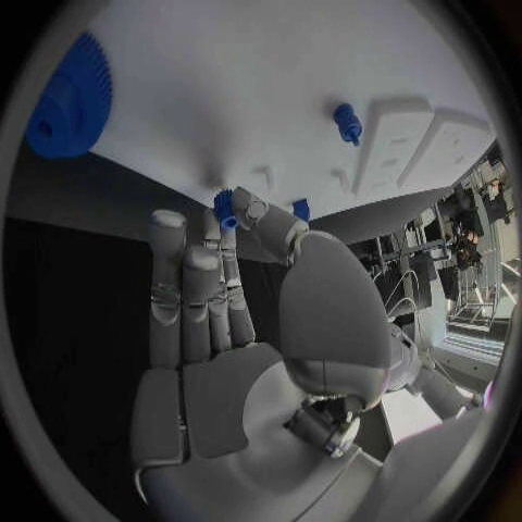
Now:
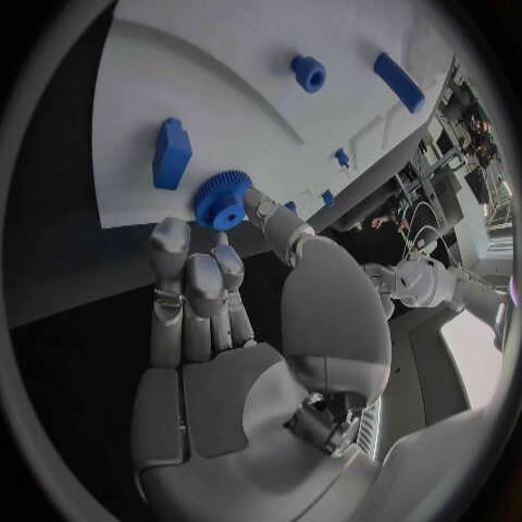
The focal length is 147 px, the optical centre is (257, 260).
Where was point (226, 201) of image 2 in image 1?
moved
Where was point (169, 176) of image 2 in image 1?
moved
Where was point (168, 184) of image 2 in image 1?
moved
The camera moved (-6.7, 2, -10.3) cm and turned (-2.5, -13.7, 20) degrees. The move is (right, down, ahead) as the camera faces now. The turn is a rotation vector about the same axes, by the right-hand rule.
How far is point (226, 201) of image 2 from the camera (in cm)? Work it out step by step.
Same point in image 1: it moved, so can't triangulate
Depth by eye ≈ 11.4 cm
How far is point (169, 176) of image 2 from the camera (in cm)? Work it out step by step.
Same point in image 1: it moved, so can't triangulate
Depth by eye ≈ 5.7 cm
